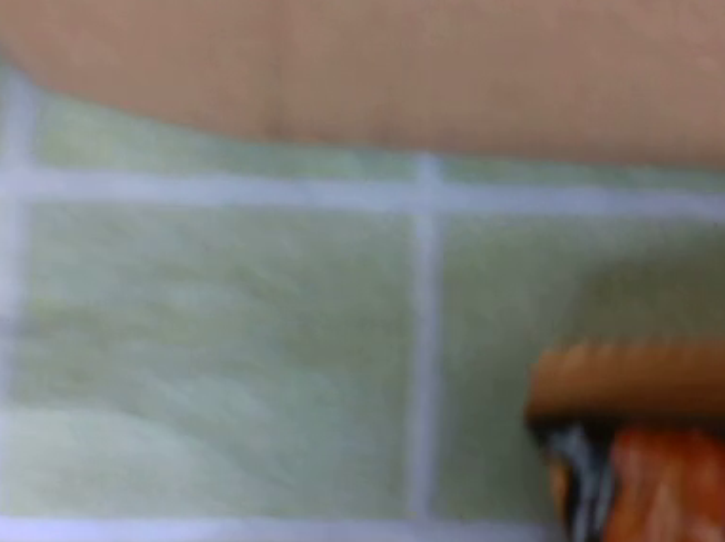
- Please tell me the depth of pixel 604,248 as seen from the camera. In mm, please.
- Around 148 mm.
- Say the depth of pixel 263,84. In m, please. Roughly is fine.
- Depth: 0.12 m.
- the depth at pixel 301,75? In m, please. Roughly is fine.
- Roughly 0.11 m from the viewpoint.
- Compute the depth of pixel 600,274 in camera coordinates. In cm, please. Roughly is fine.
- Estimated at 15 cm.
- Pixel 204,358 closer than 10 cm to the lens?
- Nope
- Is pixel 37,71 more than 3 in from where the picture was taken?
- Yep
